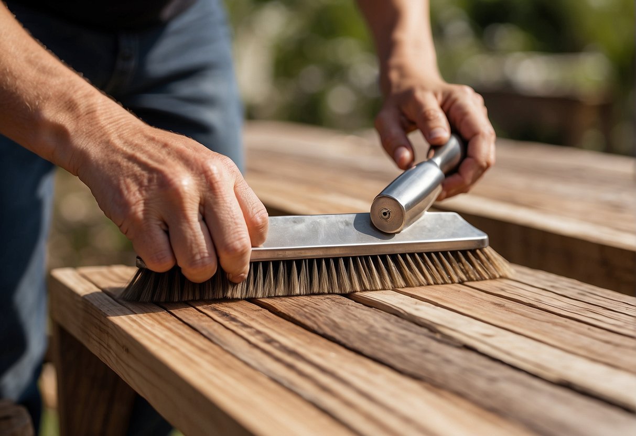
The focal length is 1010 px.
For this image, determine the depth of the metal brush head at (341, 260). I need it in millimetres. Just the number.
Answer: 913
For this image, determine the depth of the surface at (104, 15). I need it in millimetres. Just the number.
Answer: 1221
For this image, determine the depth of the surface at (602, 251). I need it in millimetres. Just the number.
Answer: 1061
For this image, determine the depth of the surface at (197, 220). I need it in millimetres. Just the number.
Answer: 829
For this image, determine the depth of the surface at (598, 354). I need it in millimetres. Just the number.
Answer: 754
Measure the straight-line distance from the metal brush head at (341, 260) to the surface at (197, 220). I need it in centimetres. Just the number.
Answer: 15.1
